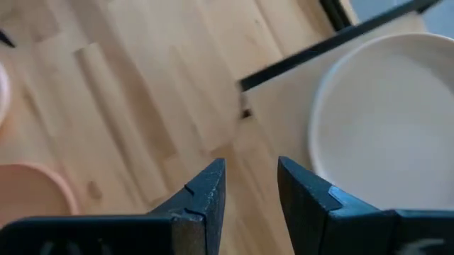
Q1. how far ahead along the gripper direction is the cream plate at (384, 121)
(in inches) Return JSON.
A1. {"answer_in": 4.7}

Q2. what's the side-to-side gap from the fingers to the cream plate at (384, 121)
(in inches) Return JSON. Use signs: + is left.
A2. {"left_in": -5.5}

